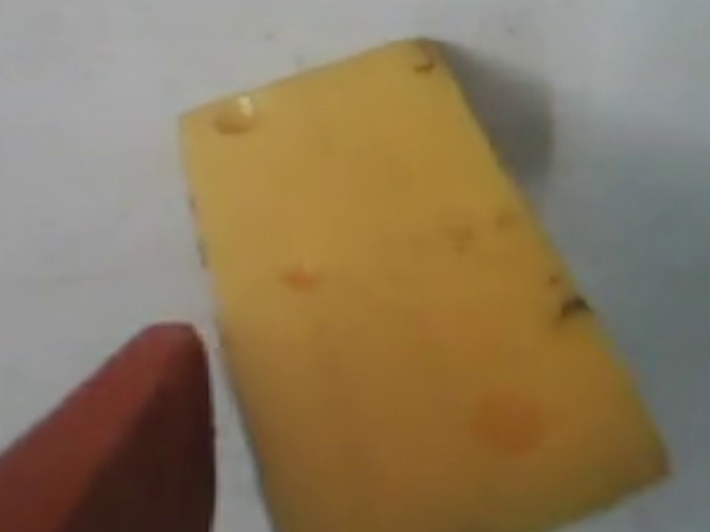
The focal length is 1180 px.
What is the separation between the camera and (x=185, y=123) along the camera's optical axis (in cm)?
14.4

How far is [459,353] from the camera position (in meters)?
0.109

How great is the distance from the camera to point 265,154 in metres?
0.135

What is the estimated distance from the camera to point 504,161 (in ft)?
0.505

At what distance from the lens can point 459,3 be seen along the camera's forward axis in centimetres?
14.4

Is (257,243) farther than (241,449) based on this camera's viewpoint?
No

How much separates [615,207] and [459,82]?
0.094ft

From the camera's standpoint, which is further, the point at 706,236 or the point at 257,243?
the point at 706,236

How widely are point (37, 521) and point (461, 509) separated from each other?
0.108ft

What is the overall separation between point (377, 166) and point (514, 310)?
26mm

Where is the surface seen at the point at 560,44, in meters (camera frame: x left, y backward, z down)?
(-0.026, -0.148, -0.028)

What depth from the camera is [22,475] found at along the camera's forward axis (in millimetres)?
92

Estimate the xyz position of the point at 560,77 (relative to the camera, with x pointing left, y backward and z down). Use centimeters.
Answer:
(-2.6, -15.0, -2.4)

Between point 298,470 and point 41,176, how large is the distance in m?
0.061

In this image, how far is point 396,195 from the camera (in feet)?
0.409

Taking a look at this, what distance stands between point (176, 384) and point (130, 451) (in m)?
0.011

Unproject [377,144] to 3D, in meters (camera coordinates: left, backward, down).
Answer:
(-0.002, -0.132, -0.013)

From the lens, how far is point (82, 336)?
0.514 feet

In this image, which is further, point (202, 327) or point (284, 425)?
point (202, 327)

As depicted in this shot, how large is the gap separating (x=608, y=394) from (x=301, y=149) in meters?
0.048

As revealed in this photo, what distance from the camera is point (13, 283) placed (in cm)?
15.2
